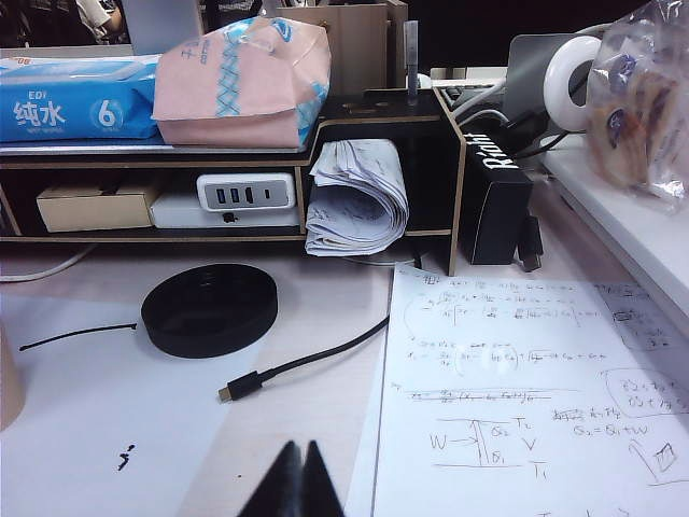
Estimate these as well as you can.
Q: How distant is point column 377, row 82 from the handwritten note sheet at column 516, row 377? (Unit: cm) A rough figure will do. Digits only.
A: 38
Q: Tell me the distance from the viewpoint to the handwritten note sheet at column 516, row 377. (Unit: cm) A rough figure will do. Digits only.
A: 32
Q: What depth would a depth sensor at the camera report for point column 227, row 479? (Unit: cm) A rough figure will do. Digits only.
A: 26
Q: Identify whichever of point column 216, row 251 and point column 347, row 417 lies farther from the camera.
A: point column 216, row 251
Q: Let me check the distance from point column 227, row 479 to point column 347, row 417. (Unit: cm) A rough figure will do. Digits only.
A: 7
